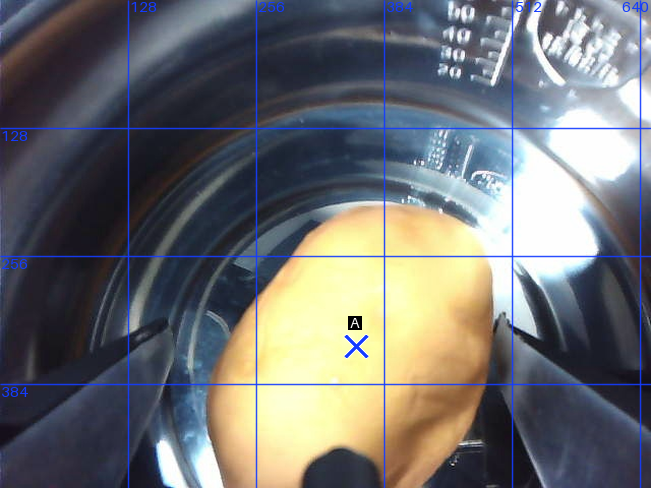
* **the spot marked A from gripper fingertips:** 4 cm.
